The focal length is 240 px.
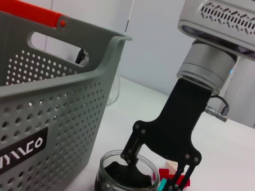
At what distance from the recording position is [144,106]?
665 millimetres

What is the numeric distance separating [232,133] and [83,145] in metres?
0.49

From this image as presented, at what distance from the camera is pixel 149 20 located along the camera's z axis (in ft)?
2.69

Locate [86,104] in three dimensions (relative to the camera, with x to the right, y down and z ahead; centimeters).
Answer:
(-4.0, 0.8, 25.7)

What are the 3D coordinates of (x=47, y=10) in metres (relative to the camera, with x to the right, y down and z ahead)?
(-0.115, -0.130, 0.364)

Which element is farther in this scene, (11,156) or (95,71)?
(95,71)

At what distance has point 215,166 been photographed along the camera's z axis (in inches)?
18.00

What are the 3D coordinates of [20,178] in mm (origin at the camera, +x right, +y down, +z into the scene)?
(-83, 64, 194)

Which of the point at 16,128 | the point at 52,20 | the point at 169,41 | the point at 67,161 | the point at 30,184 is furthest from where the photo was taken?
the point at 169,41

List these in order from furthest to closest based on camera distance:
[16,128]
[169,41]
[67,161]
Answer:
1. [169,41]
2. [67,161]
3. [16,128]

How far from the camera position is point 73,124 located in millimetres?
242

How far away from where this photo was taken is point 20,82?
1.316ft

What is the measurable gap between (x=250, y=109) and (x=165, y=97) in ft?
0.91

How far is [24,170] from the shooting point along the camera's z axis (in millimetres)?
195

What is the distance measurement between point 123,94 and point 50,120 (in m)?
0.52

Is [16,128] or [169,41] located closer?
[16,128]

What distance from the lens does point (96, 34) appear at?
0.33m

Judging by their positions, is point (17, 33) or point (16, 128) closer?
point (16, 128)

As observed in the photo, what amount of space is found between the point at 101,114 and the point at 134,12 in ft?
2.00

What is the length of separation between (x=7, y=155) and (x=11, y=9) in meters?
0.29

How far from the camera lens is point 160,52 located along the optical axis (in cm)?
83.4

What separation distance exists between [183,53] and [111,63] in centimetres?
58.9

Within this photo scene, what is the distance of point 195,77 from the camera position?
254 mm
